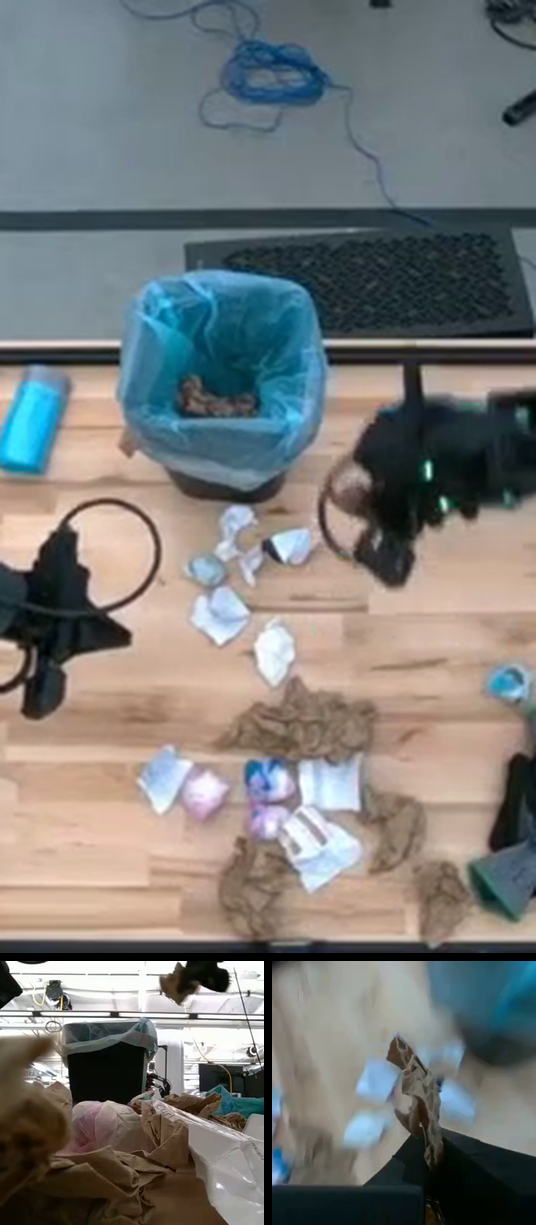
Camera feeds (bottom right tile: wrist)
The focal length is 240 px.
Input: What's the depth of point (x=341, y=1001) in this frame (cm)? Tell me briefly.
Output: Point (x=341, y=1001) lies at roughly 45.6cm from the camera.
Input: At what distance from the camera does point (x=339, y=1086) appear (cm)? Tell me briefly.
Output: Point (x=339, y=1086) lies at roughly 40.3cm from the camera.
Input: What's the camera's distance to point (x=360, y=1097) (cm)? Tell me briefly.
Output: The distance from the camera to point (x=360, y=1097) is 39.1cm.
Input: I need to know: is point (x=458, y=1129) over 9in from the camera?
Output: yes
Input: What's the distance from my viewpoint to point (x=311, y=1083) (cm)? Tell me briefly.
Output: Looking through the camera, point (x=311, y=1083) is about 41.4cm away.
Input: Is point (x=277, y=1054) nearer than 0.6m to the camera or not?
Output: yes
